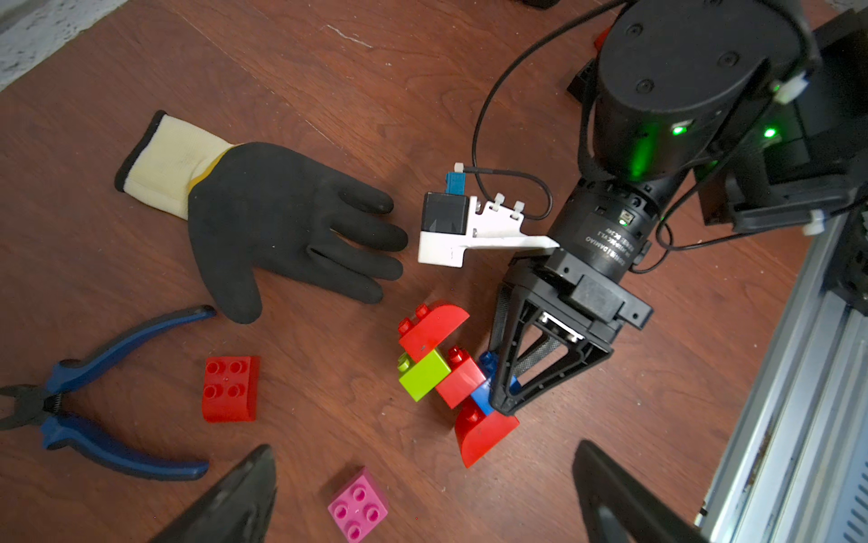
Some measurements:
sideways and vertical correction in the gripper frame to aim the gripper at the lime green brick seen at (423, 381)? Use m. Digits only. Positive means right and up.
-0.003, -0.068

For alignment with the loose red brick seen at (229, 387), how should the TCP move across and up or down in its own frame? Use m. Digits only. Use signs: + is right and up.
-0.148, -0.083

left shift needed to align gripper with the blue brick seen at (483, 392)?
no

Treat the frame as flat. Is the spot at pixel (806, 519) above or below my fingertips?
below

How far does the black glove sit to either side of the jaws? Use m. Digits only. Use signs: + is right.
-0.122

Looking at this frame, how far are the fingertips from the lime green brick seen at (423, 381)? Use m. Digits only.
0.118

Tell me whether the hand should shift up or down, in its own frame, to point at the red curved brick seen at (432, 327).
down

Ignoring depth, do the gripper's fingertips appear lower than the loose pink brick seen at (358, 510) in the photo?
no

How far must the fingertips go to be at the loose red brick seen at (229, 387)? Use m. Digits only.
0.201

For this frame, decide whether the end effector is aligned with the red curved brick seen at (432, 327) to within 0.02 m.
no

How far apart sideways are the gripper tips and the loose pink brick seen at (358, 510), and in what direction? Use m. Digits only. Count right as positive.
-0.050

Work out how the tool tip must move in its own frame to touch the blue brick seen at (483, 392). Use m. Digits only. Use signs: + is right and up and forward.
0.039, -0.078, 0.095

